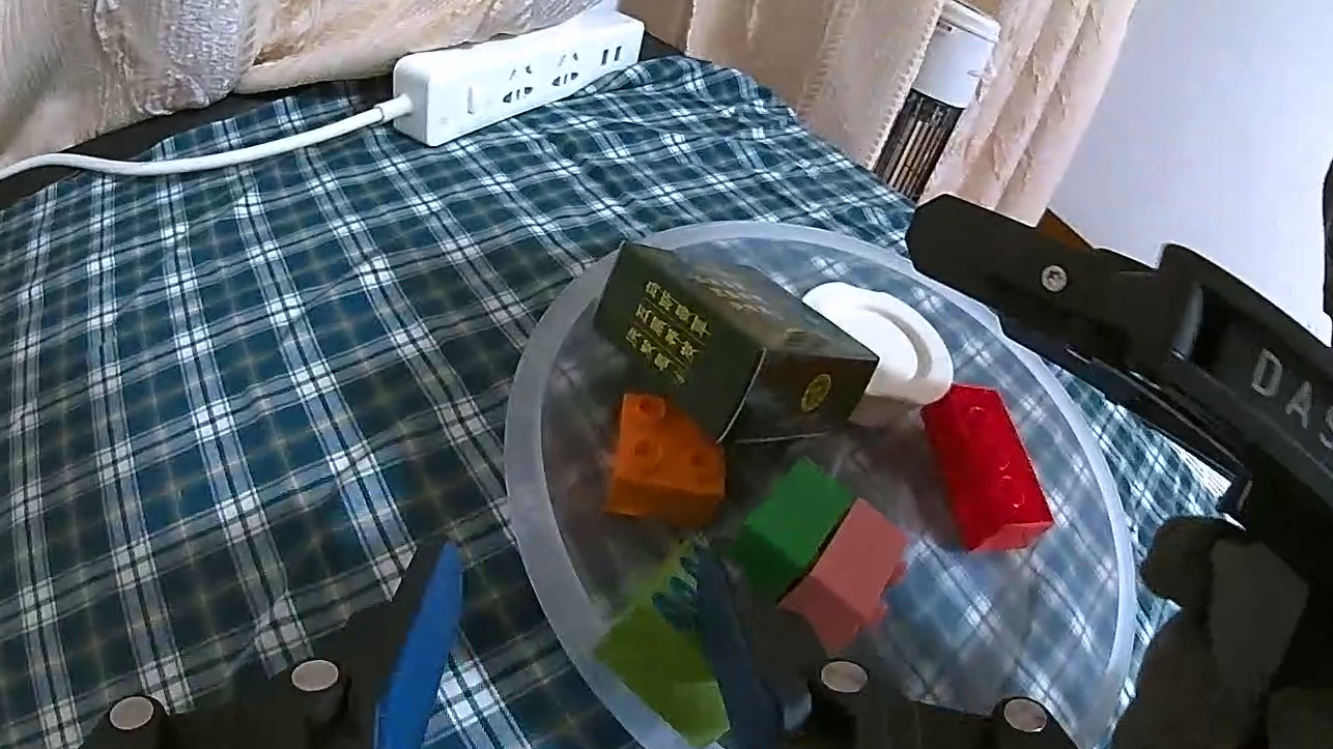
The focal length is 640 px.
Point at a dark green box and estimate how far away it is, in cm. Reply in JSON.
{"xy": [713, 337], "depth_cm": 16.7}
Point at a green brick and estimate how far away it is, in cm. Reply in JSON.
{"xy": [788, 528], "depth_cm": 15.1}
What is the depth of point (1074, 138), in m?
0.98
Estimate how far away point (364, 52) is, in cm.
30.2
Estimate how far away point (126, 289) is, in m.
0.22
